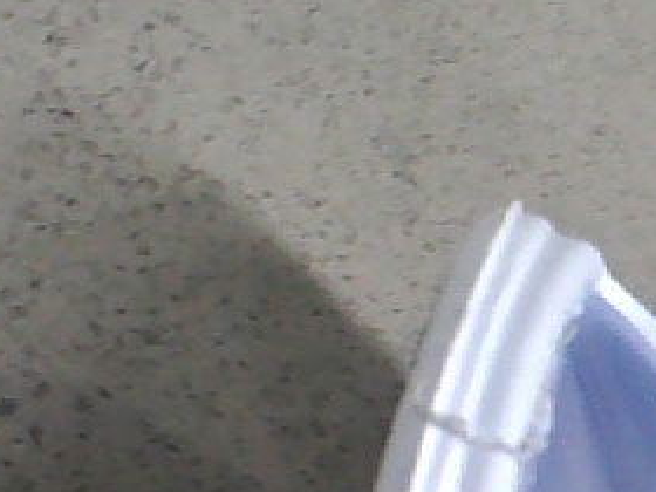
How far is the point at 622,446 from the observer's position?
0.497 feet

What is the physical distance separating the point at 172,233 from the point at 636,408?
0.345 feet

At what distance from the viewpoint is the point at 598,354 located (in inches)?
5.85

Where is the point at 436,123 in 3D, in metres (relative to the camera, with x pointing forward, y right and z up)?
(0.293, 0.028, 0.031)

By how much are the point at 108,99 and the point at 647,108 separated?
21.9 cm

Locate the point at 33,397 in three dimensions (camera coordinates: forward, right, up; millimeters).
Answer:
(197, -49, -25)

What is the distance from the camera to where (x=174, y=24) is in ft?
0.773

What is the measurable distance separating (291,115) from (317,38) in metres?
0.023

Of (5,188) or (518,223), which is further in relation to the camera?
(5,188)

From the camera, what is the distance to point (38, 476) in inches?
7.66

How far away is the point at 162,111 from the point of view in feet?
0.752

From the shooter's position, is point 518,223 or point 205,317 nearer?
point 518,223

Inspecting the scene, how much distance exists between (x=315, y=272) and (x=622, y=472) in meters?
0.110

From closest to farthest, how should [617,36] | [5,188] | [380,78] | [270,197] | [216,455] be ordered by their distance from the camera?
[5,188] → [216,455] → [270,197] → [380,78] → [617,36]

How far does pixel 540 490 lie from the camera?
0.141 metres

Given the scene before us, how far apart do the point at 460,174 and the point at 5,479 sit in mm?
147

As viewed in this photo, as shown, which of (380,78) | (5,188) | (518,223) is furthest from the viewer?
(380,78)

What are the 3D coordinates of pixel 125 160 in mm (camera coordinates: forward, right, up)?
(220, -38, 16)

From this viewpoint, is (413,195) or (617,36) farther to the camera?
(617,36)

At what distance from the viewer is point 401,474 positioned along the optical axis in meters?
0.097

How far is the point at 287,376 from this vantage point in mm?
239

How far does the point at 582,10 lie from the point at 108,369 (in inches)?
8.44

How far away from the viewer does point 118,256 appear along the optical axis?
0.704ft
